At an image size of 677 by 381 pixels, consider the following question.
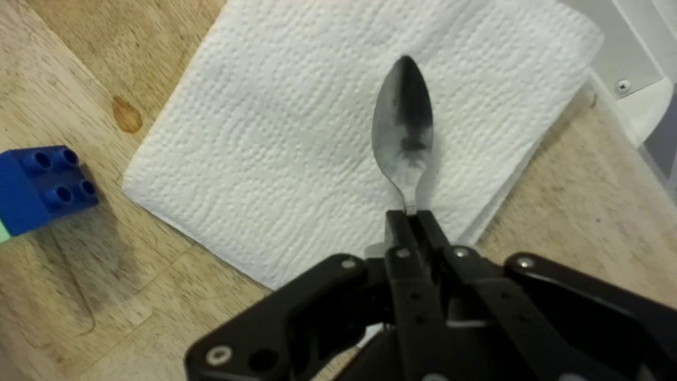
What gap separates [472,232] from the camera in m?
0.181

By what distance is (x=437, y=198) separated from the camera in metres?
0.176

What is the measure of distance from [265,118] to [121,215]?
0.088 m

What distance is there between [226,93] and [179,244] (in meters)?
0.079

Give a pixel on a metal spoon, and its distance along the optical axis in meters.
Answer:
(403, 119), 0.151 meters

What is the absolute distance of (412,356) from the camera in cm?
7.5

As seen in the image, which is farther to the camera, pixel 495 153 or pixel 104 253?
pixel 104 253

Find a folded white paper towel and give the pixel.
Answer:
(275, 143)

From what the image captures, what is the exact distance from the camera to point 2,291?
204 mm

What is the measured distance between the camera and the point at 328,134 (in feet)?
0.578

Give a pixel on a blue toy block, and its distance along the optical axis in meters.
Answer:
(45, 186), 0.164 meters

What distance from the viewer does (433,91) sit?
0.551 feet

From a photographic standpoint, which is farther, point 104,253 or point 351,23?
point 104,253

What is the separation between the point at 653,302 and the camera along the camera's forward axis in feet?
0.332

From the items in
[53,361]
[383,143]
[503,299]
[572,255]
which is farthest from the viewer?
[53,361]

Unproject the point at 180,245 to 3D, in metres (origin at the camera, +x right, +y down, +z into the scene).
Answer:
(-0.080, 0.026, 0.194)

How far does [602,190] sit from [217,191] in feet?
0.584

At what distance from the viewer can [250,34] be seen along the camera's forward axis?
0.553 feet

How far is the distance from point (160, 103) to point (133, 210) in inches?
2.14

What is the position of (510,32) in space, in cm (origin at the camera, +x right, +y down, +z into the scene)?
(6.9, -6.6, 16.0)
